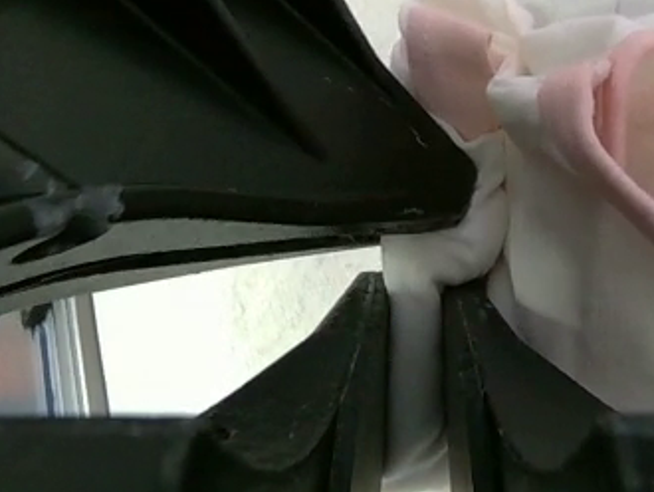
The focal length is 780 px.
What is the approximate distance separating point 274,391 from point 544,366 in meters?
0.033

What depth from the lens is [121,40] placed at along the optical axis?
9.4cm

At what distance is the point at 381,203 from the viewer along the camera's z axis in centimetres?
11.7

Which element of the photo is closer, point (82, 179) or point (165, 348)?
point (82, 179)

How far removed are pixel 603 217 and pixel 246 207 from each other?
0.055m

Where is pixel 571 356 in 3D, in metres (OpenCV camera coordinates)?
(0.040, 0.018, 0.124)

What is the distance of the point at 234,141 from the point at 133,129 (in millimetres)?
14

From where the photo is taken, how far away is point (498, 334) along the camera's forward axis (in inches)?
4.21

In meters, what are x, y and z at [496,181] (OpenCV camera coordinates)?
(0.029, -0.011, 0.133)

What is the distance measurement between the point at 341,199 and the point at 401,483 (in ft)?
0.186

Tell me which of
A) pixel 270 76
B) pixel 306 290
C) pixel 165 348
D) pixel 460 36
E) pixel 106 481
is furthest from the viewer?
pixel 165 348

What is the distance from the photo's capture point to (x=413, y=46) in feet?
0.432

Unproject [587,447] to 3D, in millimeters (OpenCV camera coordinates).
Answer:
(12, 9, 36)

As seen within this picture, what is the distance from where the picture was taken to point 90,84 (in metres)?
0.089

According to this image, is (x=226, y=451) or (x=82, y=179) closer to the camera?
(x=226, y=451)

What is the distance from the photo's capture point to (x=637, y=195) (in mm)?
101

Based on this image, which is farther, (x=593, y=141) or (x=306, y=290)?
(x=306, y=290)

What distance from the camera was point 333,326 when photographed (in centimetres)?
11.3

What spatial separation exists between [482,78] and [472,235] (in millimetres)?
27

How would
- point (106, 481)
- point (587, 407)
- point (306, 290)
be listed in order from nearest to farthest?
point (106, 481) → point (587, 407) → point (306, 290)

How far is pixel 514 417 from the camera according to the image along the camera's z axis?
0.078 m

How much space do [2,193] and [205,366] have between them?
211 mm

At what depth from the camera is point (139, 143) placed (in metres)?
0.091
